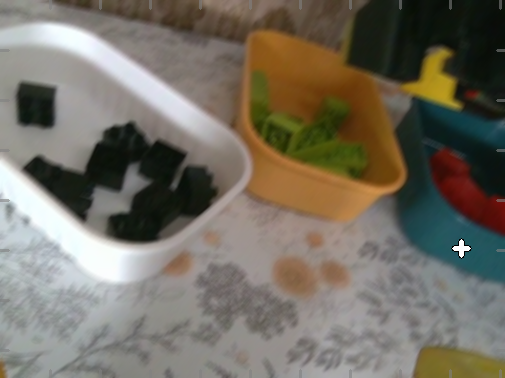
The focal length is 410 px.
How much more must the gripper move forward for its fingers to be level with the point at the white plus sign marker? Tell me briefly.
26.5 centimeters.
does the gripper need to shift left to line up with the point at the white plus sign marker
nope
